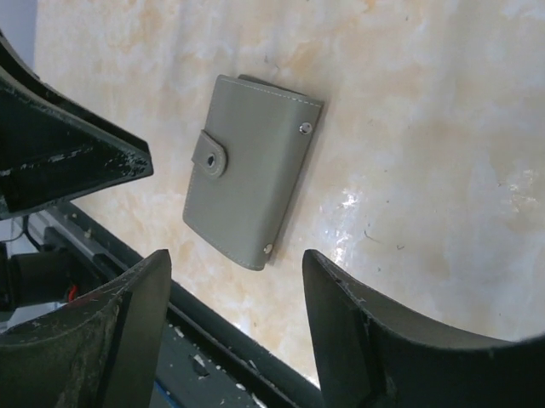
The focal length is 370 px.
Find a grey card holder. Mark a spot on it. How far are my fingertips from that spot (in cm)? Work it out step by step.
Where the fingertips would meet: at (236, 257), depth ≈ 14.9 cm
Grey card holder: at (255, 138), depth ≈ 21.3 cm
Ahead = object depth − fingertip depth = 21.3 − 14.9 = 6.4 cm
Right of the fingertips ≈ 0.9 cm
Down from the fingertips ≈ -6.0 cm
Distance = √(ahead² + right² + down²) = √(6.4² + 0.9² + (-6.0)²) = 8.8 cm
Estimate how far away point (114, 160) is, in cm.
21.1
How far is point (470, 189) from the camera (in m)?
0.15
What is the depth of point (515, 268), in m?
0.14
